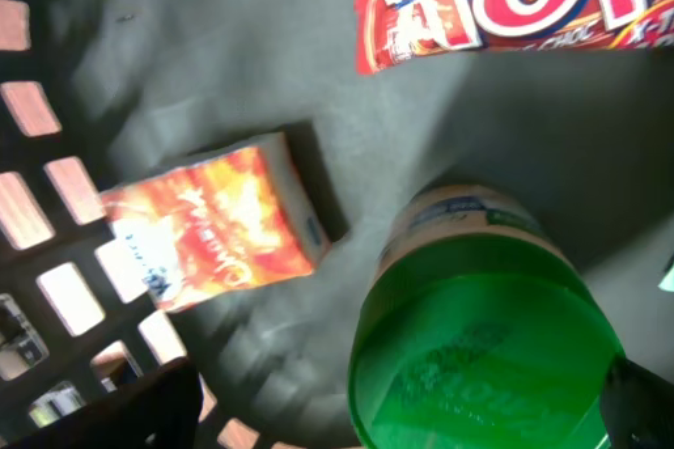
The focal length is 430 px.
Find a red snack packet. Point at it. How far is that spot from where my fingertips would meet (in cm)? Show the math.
Where the fingertips would meet: at (394, 382), depth ~ 9.5 cm
Red snack packet: at (216, 224), depth ~ 15.4 cm
Forward = object depth - fingertip depth = 15.4 - 9.5 = 5.9 cm
Right of the fingertips ~ -6.5 cm
Down from the fingertips ~ -3.6 cm
Total distance = sqrt(forward**2 + right**2 + down**2) = sqrt(5.9**2 + (-6.5)**2 + (-3.6)**2) = 9.5 cm
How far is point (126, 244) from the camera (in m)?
0.16
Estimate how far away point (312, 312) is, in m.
0.20
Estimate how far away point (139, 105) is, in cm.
17.2
